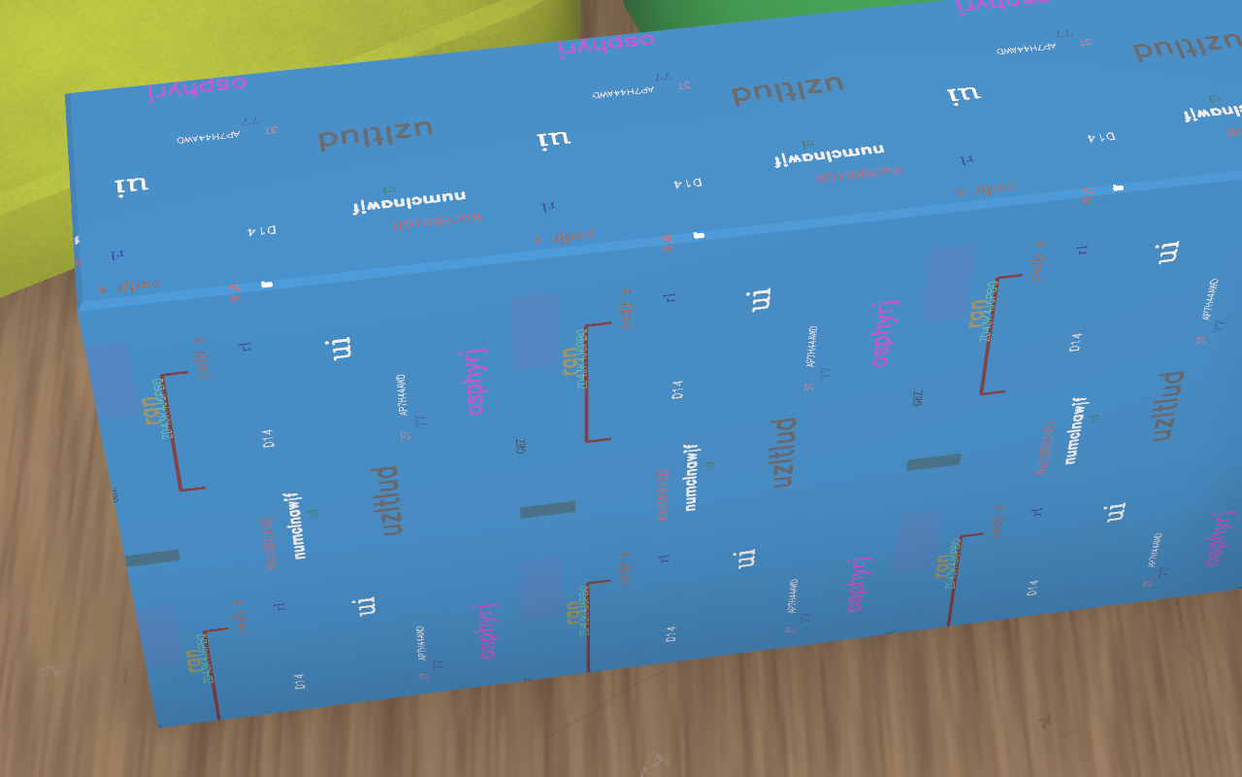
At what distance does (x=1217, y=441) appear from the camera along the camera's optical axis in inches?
17.07

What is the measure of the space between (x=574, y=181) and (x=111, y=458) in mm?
71

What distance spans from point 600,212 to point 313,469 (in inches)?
2.14

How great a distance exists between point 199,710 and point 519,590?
51 millimetres

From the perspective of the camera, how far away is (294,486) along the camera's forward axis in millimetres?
408

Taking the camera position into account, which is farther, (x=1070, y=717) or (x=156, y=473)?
(x=1070, y=717)

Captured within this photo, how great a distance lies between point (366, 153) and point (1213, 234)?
0.11 m

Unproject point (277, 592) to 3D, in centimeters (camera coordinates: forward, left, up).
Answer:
(42.5, 4.8, -2.9)

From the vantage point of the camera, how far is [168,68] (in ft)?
1.75

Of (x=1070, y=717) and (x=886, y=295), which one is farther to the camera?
(x=1070, y=717)

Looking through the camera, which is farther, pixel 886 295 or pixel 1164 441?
pixel 1164 441

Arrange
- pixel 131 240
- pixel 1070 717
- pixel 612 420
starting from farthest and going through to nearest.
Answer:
pixel 1070 717, pixel 612 420, pixel 131 240

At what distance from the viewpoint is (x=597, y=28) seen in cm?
54.5

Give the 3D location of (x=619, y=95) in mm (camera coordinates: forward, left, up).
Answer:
(401, 0, 39)

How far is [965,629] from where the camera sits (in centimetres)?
45.8

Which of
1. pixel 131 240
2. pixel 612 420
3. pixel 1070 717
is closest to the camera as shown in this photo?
pixel 131 240

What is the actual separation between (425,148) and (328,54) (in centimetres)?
14.6

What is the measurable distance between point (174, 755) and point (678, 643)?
75 mm

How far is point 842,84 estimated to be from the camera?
403 millimetres

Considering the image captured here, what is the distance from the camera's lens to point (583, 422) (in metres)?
0.41

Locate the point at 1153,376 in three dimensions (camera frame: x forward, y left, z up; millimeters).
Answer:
(420, -73, 2)

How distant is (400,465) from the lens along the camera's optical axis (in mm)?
409

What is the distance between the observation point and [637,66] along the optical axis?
0.41 meters
